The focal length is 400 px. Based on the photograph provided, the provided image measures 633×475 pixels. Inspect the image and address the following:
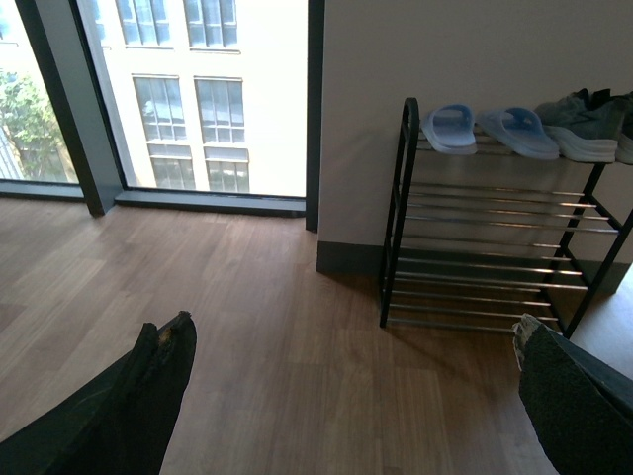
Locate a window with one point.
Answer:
[199, 89]

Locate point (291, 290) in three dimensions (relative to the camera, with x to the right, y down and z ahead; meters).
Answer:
(-0.069, 0.131, 1.100)

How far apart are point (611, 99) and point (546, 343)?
81.6cm

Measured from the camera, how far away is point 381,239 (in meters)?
1.070

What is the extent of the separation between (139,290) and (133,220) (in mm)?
442

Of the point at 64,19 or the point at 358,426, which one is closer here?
the point at 358,426

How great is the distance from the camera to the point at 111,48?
1.316m

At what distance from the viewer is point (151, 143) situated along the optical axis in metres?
1.497

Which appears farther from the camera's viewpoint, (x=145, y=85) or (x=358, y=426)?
(x=145, y=85)

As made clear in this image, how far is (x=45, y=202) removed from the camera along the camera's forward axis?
5.175ft

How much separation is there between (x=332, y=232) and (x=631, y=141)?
2.152 feet

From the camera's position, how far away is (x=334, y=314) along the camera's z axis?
1015 millimetres

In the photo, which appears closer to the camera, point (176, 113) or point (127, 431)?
point (127, 431)

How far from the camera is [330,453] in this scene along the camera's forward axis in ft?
2.378

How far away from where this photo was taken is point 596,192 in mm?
960

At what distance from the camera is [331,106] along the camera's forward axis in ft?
2.912

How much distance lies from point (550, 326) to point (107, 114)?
154.3 centimetres

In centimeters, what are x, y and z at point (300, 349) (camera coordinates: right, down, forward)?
(-3.7, 24.8, 92.0)
